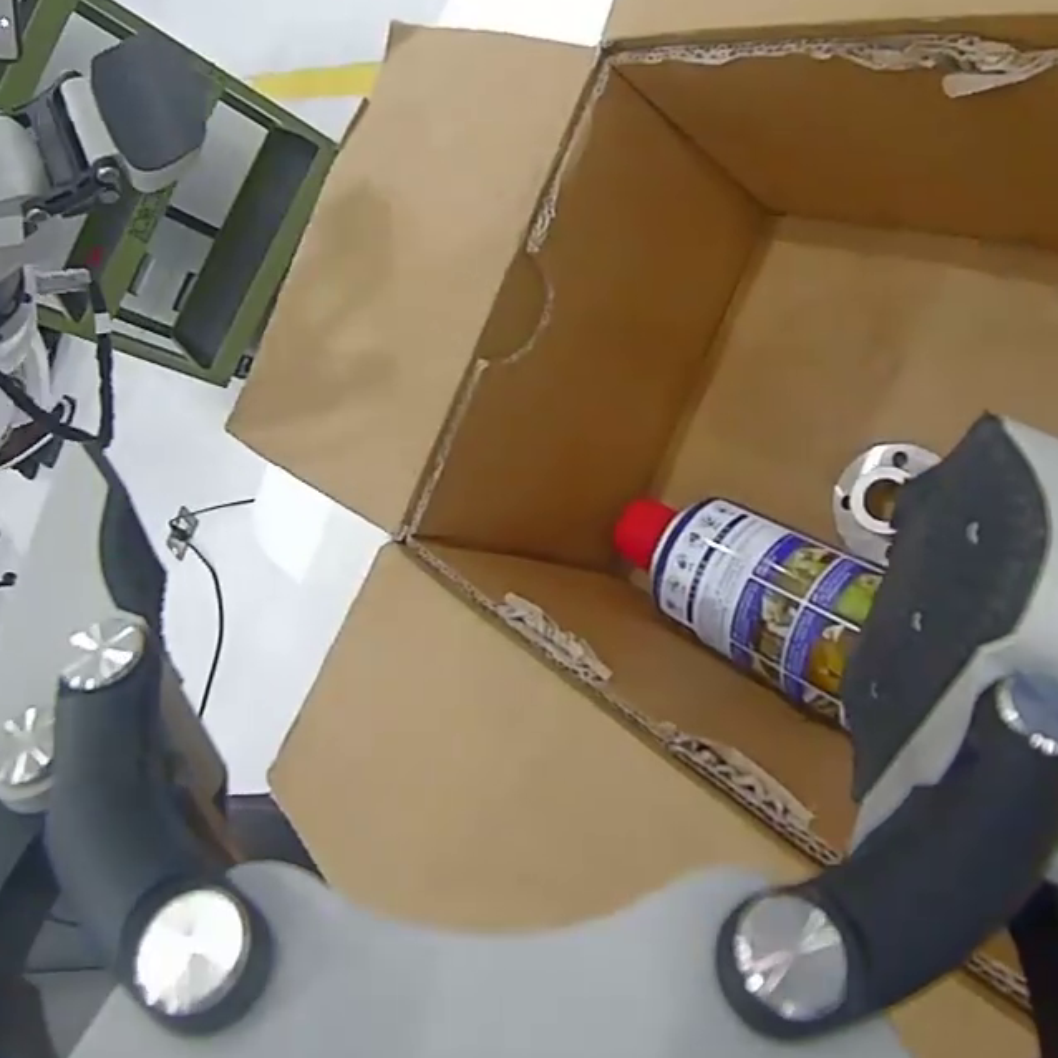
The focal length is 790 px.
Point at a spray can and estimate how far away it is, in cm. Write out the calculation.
Location: (766, 594)
Endpoints: (716, 651), (779, 525)
Size in pixels = √((779 - 716)² + (651 - 525)²) = 141 px
Actual size ≈ 6.0 cm
Distance = focal length × actual size / size in pixels = 790 × 6.0 / 141 = 33.6 cm
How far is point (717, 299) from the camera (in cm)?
43.1
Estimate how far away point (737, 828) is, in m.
0.22
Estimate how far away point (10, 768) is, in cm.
7.5
